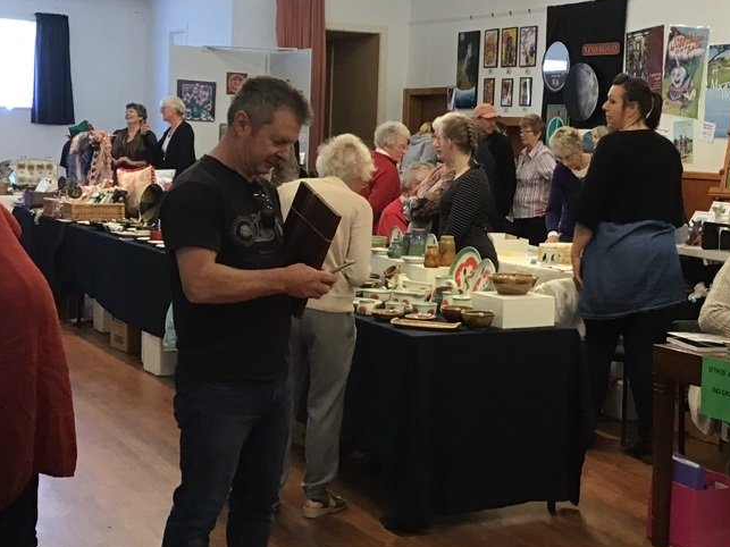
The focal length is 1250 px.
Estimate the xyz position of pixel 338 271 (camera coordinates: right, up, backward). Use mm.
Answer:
(-88, 6, -4355)

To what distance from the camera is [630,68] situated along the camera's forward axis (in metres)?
11.0

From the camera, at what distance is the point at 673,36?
10396 mm

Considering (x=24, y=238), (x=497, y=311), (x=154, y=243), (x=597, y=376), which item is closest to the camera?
(x=497, y=311)

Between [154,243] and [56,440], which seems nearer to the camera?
[56,440]

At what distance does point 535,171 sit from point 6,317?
609 centimetres

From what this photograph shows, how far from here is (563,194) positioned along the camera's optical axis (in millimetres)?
7670

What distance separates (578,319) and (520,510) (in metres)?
1.24

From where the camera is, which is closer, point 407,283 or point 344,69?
point 407,283

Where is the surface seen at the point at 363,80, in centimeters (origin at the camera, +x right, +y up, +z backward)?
(-1, 231, -1497)

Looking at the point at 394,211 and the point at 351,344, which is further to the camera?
the point at 394,211

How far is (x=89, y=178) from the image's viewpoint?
34.5 feet

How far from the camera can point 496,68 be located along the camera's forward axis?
510 inches

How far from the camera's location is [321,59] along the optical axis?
560 inches

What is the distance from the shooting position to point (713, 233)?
724 cm

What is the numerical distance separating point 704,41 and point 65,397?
25.0 ft

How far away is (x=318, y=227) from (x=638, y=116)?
8.38ft

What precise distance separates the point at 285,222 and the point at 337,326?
135cm

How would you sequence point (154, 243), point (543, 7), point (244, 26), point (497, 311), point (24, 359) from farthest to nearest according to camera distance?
point (244, 26) → point (543, 7) → point (154, 243) → point (497, 311) → point (24, 359)

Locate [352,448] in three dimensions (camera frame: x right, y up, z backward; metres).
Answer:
(-0.05, -0.69, -5.00)

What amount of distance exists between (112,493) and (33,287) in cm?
162

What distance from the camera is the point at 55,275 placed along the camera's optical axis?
9178 mm

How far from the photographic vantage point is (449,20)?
1396 centimetres
